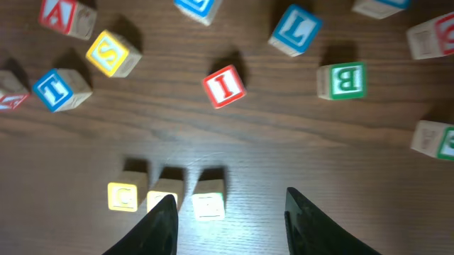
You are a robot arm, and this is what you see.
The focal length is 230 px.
**Question:** Would you need to subtract from the yellow block at x=108, y=52's x-coordinate to reach the centre's x?
**Answer:** no

**Question:** Counting objects from the left edge of the photo, would the red-edged block at x=223, y=84 be counted before the yellow block at x=108, y=52?
**Answer:** no

